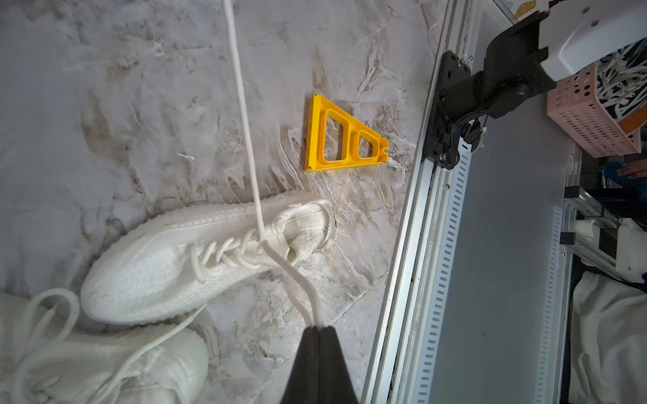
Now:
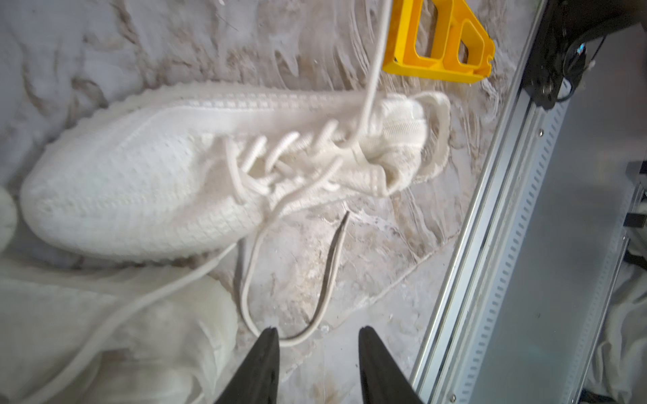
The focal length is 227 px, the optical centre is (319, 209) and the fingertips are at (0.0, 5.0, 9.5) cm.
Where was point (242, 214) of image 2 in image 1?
[205, 287]
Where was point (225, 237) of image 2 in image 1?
[196, 302]
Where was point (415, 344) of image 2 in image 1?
[362, 368]
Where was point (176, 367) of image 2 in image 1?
[164, 388]
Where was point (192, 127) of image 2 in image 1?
[173, 241]
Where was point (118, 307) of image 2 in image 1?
[131, 353]
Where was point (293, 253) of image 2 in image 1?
[249, 305]
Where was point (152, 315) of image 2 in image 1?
[150, 355]
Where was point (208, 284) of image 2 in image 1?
[187, 333]
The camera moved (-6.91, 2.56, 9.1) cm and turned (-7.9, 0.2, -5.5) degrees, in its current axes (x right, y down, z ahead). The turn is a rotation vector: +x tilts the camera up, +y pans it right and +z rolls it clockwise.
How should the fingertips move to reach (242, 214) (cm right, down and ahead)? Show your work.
Same point in image 1: (205, 287)
Lens distortion: small
With the camera's turn undone = (205, 287) rotated by (7.9, -0.2, 5.5) degrees = (203, 243)
Disparity in x = 203 - 242 = -39 px
Pixels from centre = 203 - 319 = -116 px
Depth = (focal length * move right - pixels from centre * move ahead) / disparity = (227 * (-6.91) - (-116) * 9.1) / (-39) = (-1568.57 - (-1055.6)) / (-39) = -512.97 / (-39) = 13.2 cm
Right of the camera = (x - centre x) * depth / focal length = (242 - 319) * 13.2 / 227 = -4.5 cm
Down from the camera = (y - centre y) * depth / focal length = (214 - 209) * 13.2 / 227 = 0.3 cm
Offset = (right, down, depth) - fingertips = (-4.5, 0.3, 13.2) - (0.0, 5.0, 9.5) = (-4.5, -4.7, 3.7) cm
Would the fingertips close on that exact spot? no
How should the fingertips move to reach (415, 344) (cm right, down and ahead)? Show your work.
Same point in image 1: (362, 368)
Lens distortion: small
With the camera's turn undone = (362, 368) rotated by (7.9, -0.2, 5.5) degrees = (345, 328)
Disparity in x = 345 - 415 = -70 px
Pixels from centre = 345 - 319 = 26 px
Depth = (focal length * move right - pixels from centre * move ahead) / disparity = (227 * (-6.91) - 26 * 9.1) / (-70) = (-1568.57 - 236.6) / (-70) = -1805.17 / (-70) = 25.8 cm
Right of the camera: about 11.0 cm
Down from the camera: about 14.3 cm
Offset = (right, down, depth) - fingertips = (11.0, 14.3, 25.8) - (0.0, 5.0, 9.5) = (11.0, 9.3, 16.3) cm
Would the fingertips close on that exact spot? no
